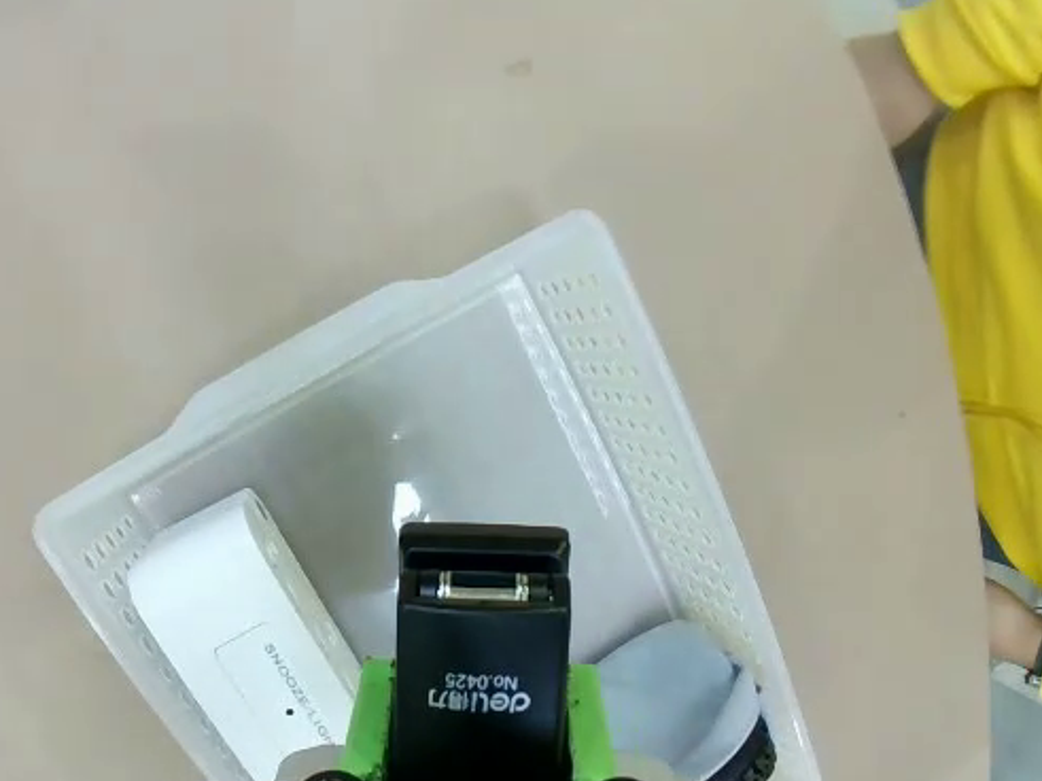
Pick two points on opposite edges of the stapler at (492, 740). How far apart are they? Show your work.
True size ≈ 2.8 cm
Opposite edges: (390, 738), (570, 742)
Apparent size = √((570 - 390)² + (742 - 738)²) = 180 px
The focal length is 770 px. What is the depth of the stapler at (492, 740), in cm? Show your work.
Distance from the camera = focal length × true size / apparent size = 770 × 2.8 / 180 = 12.0 cm
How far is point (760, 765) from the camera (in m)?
0.268
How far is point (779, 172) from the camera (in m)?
0.327
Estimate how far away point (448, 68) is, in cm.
29.4
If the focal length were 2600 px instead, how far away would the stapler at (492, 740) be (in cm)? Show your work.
Distance from the camera = focal length × true size / apparent size = 2600 × 2.8 / 180 = 40.4 cm
